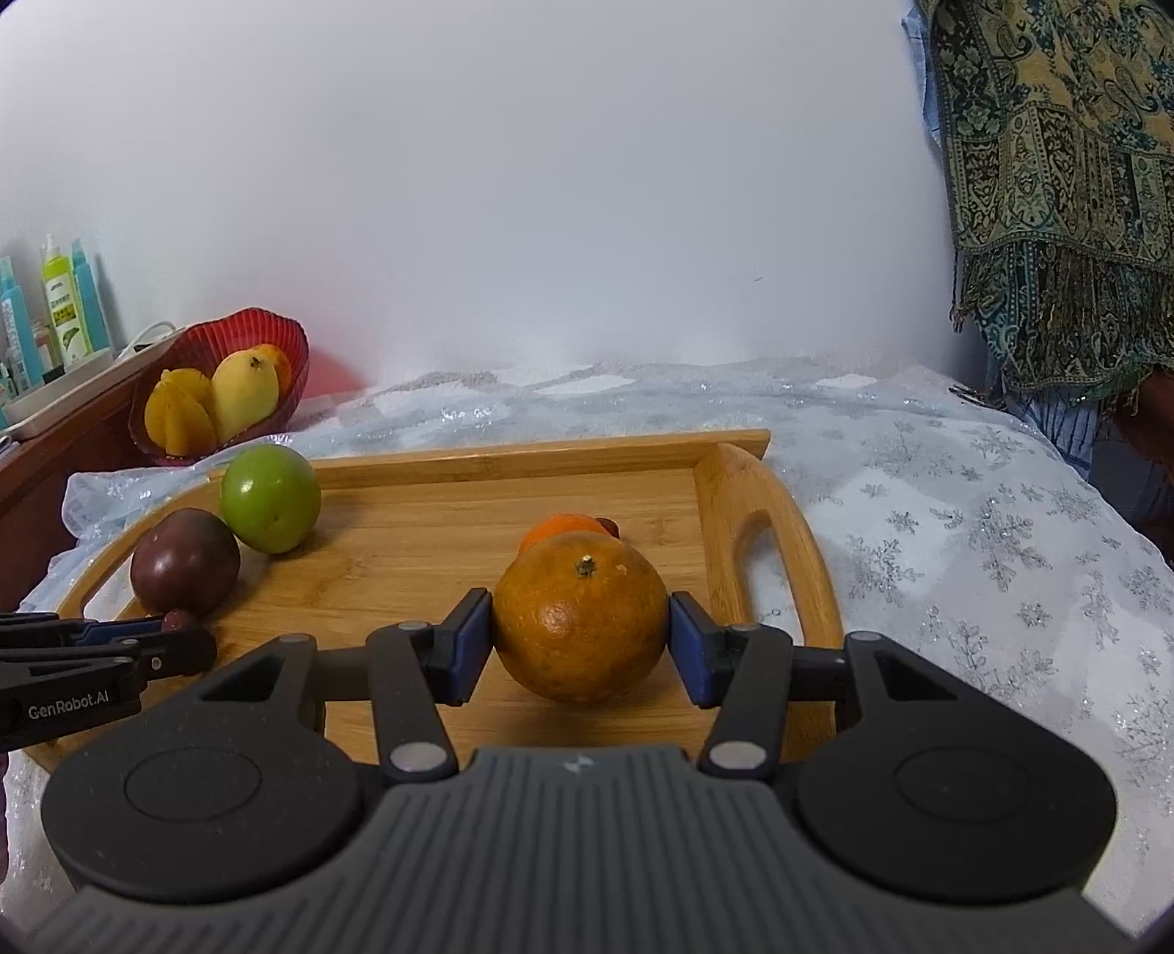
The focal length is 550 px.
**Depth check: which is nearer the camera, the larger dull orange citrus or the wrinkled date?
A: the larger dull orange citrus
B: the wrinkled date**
A

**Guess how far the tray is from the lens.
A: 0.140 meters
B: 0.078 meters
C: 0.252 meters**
C

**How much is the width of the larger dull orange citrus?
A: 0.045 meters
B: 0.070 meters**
A

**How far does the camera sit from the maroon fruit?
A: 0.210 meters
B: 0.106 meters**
A

